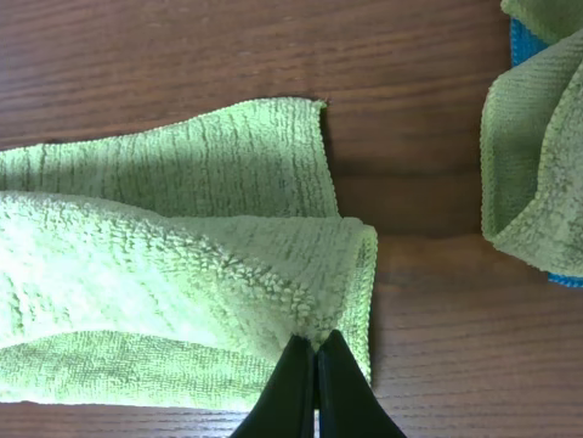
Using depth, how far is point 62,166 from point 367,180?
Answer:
The distance is about 15.4 centimeters.
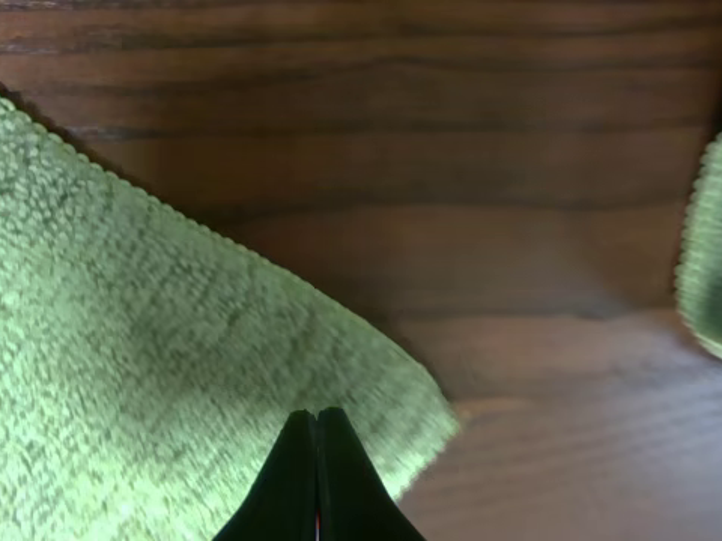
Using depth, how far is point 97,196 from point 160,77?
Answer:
The distance is about 2.4 centimeters.
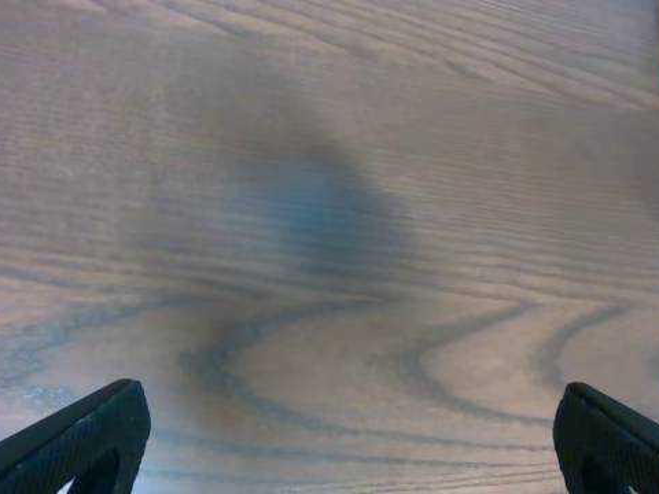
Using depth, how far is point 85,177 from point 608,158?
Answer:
The distance is about 38.1 centimeters.
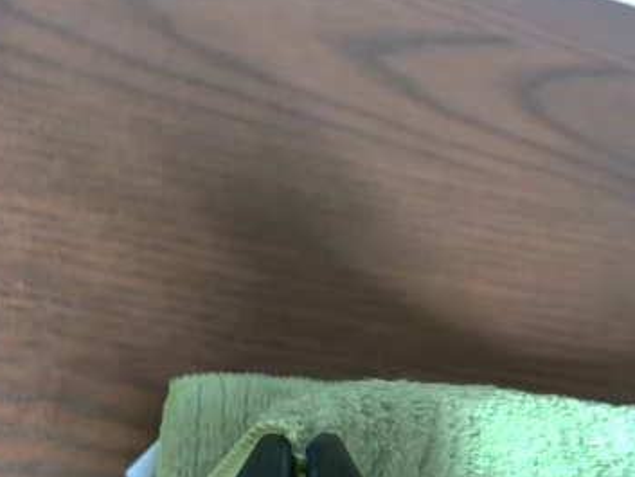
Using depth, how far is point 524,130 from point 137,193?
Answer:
The distance is about 19.7 centimeters.
